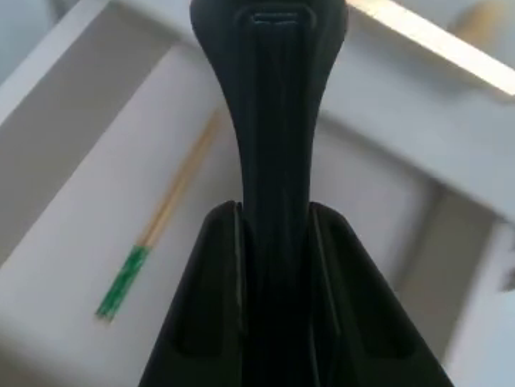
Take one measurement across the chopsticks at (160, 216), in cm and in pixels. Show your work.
Real size ≈ 23.4 cm
Edge pixels: (102, 319), (220, 113)
Size in pixels = √((220 − 102)² + (319 − 113)²) = 237 px
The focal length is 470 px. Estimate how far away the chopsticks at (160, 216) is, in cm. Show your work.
Depth = focal length × real size ÷ size in pixels = 470 × 23.4 ÷ 237 = 46.4 cm
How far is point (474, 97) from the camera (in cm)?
19.0
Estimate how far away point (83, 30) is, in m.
0.33
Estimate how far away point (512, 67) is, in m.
0.17
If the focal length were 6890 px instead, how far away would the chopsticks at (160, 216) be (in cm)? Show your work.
Depth = focal length × real size ÷ size in pixels = 6890 × 23.4 ÷ 237 = 680.3 cm
